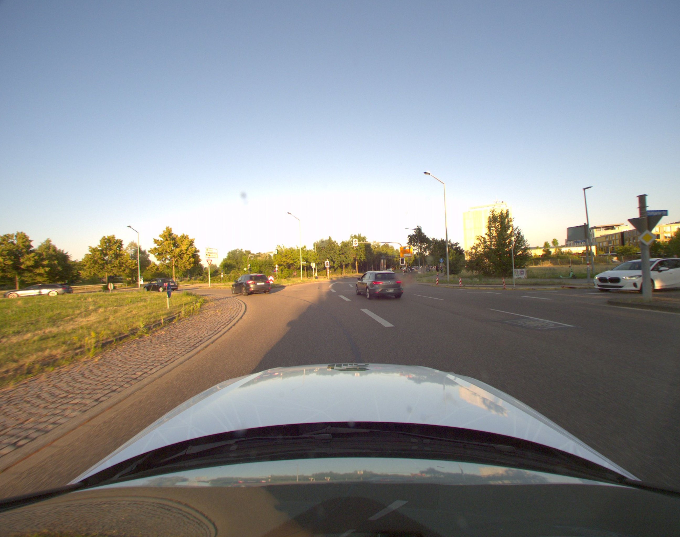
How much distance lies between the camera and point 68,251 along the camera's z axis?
154 ft

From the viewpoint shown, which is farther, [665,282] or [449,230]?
[449,230]

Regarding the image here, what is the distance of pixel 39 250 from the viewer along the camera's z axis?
44.4m

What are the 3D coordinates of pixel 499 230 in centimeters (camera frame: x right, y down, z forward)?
(1652, -389, 2716)

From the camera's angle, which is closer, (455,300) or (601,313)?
(601,313)

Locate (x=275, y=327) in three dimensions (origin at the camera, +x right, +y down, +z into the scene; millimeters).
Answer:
(-1859, 1594, 6814)

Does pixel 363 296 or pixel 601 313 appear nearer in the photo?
pixel 601 313

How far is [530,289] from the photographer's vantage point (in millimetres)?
15206

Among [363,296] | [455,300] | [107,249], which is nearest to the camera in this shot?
[455,300]

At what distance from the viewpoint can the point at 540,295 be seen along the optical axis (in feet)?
40.2

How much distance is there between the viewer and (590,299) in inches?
407

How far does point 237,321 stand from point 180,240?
45626mm

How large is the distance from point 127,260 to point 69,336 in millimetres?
49282

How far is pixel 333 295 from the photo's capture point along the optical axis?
15.4 meters

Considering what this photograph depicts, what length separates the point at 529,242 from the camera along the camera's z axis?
27.1 metres

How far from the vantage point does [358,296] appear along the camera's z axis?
14.4 m

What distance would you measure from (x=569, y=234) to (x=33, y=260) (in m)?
68.0

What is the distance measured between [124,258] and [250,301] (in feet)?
145

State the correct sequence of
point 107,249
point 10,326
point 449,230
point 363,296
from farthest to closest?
point 107,249
point 449,230
point 363,296
point 10,326

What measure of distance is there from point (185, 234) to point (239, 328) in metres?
47.6

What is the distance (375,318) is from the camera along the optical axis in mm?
7608

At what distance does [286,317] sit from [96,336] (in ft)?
14.6

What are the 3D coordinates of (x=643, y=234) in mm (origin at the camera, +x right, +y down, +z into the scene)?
(10330, -1105, 8793)
